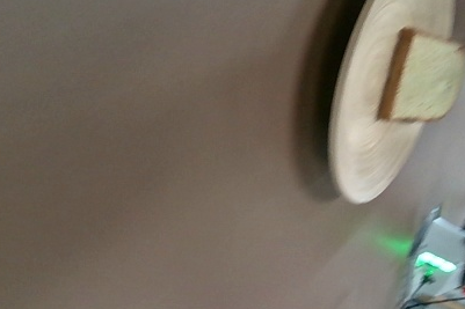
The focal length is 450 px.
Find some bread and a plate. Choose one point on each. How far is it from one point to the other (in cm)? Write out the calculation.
Bread: at (424, 75), depth ≈ 58.7 cm
Plate: at (372, 146), depth ≈ 58.1 cm
Gap across the image ≈ 11.8 cm
Depth gap = 58.7 − 58.1 = 0.6 cm
Straight-line distance = √(gap across the image² + depth gap²) = √(11.8² + 0.6²) = 11.8 cm
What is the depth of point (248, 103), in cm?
39.5
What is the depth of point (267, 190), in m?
0.467
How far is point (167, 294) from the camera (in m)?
0.397
